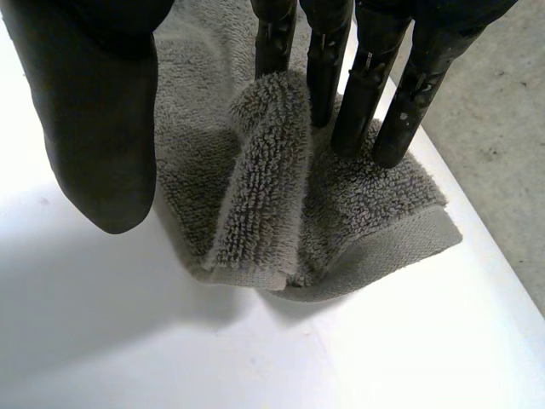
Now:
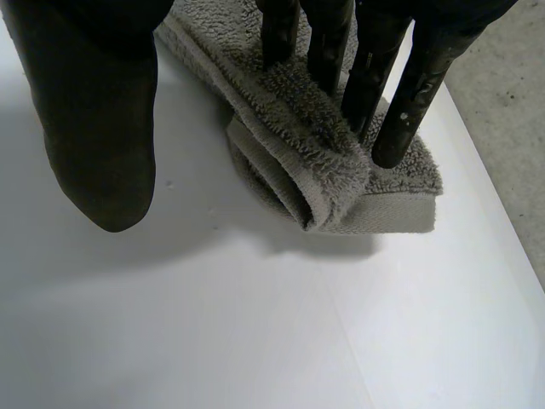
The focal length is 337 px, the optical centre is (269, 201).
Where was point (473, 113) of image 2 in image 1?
[461, 168]
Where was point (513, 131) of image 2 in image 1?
[501, 183]
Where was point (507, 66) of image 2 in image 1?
[486, 125]
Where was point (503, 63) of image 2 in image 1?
[482, 123]
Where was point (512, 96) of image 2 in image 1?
[495, 152]
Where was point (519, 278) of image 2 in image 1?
[526, 327]
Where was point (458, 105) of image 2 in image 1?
[447, 161]
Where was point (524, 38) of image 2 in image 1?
[497, 102]
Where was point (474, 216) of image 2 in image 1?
[474, 272]
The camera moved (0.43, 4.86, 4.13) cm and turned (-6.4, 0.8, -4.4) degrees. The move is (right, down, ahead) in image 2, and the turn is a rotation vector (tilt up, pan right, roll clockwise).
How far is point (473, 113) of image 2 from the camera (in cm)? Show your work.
In image 1: (461, 168)
Lens distortion: small
With the camera's turn undone = (461, 168) rotated by (6.4, -0.8, 4.4) degrees = (461, 145)
Shift in y = 145 − 113 = 32 px
Pixels from centre = 145 − 201 = -56 px
Depth = (focal length × move down − pixels from centre × move ahead) ÷ shift = (337 × 4.86 − (-56) × 4.13) ÷ 32 = (1637.82 − (-231.28)) ÷ 32 = 1869.1 ÷ 32 = 58.4 cm
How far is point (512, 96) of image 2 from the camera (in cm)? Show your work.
In image 1: (495, 152)
Lens distortion: small
With the camera's turn undone = (495, 152) rotated by (6.4, -0.8, 4.4) degrees = (497, 131)
Shift in y = 131 − 96 = 35 px
Pixels from centre = 131 − 201 = -70 px
Depth = (focal length × move down − pixels from centre × move ahead) ÷ shift = (337 × 4.86 − (-70) × 4.13) ÷ 35 = (1637.82 − (-289.1)) ÷ 35 = 1926.92 ÷ 35 = 55.1 cm
